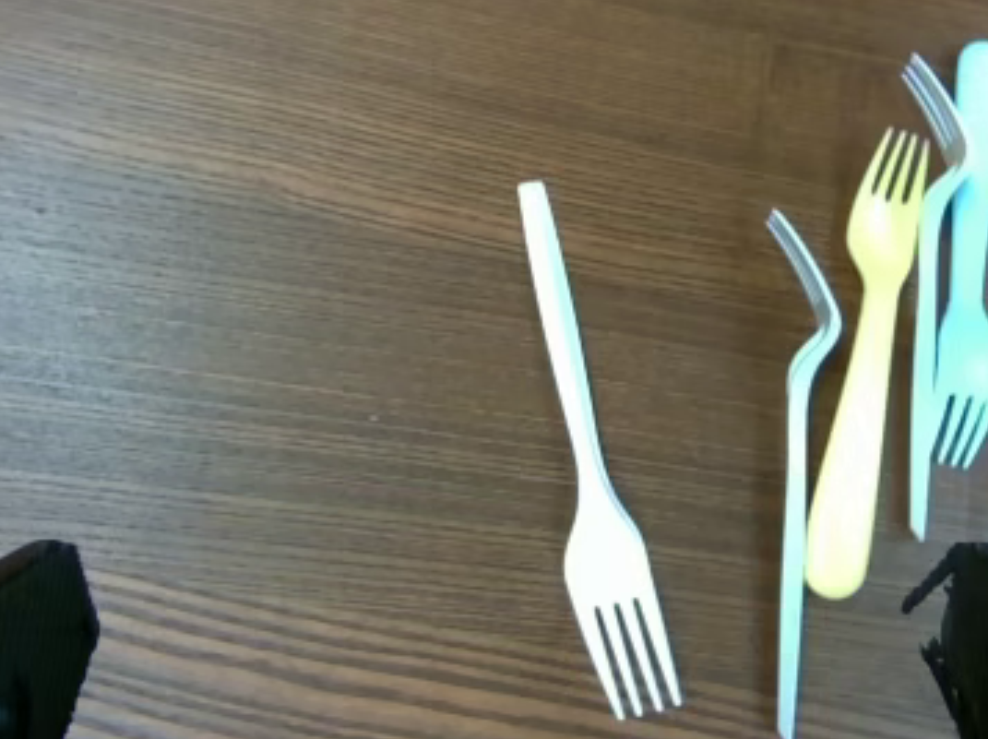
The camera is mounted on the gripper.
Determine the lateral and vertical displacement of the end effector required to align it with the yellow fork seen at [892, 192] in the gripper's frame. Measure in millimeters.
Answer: The in-plane displacement from the gripper axis to the yellow fork seen at [892, 192] amounts to 133 millimeters right and 45 millimeters down.
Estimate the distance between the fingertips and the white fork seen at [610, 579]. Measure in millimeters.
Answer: That's about 195 millimeters.
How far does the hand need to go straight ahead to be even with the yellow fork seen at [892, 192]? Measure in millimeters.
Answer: 230 millimeters from the fingertips.
